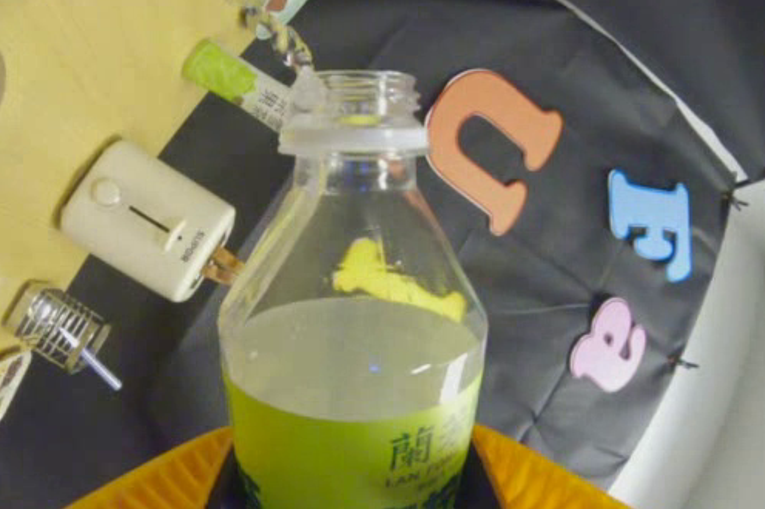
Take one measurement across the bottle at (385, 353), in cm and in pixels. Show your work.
Real span ≈ 5.6 cm
Edge pixels: (221, 353), (485, 353)
Span in pixels = 485 - 221 = 264 px
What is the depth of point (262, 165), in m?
0.810
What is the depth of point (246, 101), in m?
0.576
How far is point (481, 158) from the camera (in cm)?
96.1
